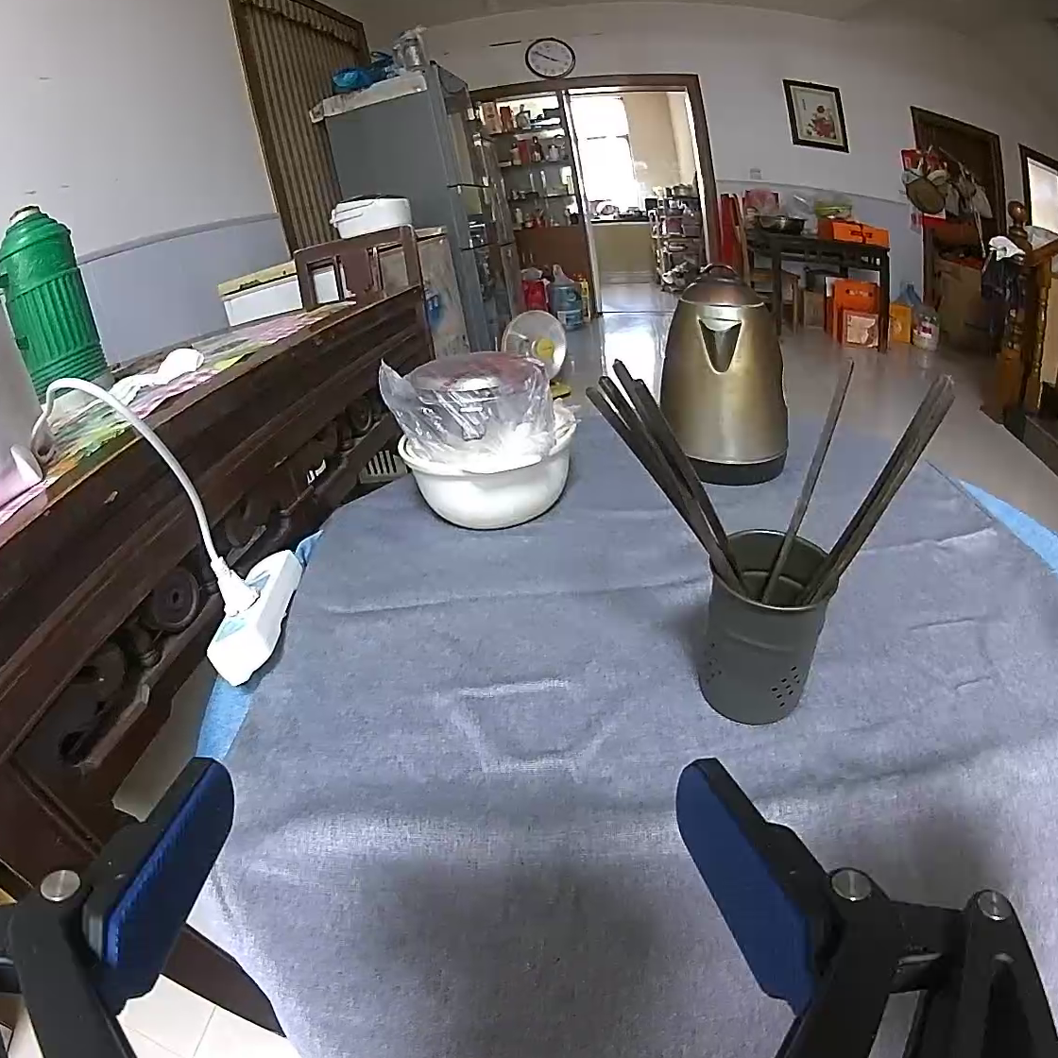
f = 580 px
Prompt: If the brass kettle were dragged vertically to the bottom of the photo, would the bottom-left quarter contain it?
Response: no

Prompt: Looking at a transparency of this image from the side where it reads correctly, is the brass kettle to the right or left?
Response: right

